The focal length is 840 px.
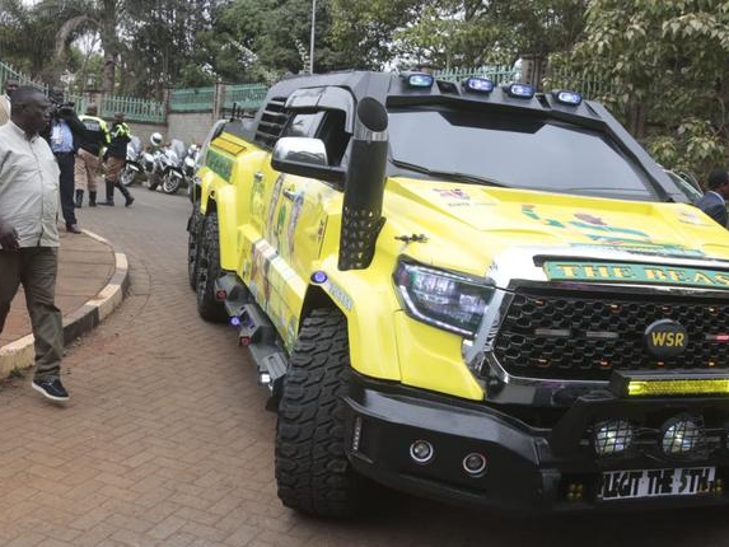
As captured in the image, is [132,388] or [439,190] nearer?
[439,190]

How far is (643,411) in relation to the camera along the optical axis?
9.68 ft

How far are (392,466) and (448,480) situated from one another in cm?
21

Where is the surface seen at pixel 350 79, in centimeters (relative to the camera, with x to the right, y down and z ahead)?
(-8, -108, 469)

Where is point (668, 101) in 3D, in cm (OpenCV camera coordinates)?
(405, -230, 1099)

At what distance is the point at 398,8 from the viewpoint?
75.4 feet

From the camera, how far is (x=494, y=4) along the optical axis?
19.2 metres

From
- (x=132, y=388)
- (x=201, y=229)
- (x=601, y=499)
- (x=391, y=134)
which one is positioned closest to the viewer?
(x=601, y=499)

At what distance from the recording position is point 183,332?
7.09 metres

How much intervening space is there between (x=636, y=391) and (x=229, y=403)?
3.05 meters

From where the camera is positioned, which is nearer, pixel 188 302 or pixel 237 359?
pixel 237 359

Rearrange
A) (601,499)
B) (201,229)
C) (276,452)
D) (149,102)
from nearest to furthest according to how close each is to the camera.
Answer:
(601,499) < (276,452) < (201,229) < (149,102)

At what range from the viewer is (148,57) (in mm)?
34854

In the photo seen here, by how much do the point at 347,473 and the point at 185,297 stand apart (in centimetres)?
537

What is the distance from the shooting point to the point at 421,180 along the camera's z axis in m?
3.94

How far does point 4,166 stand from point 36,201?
0.25 m

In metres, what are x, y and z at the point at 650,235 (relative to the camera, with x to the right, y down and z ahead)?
(1.21, -0.16, 3.51)

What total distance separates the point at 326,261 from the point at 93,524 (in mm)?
1493

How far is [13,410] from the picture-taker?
499 centimetres

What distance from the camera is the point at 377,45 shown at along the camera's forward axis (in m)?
27.7

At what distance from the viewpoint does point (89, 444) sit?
14.9 feet

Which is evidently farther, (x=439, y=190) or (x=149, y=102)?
(x=149, y=102)

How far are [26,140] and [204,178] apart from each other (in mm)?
2791
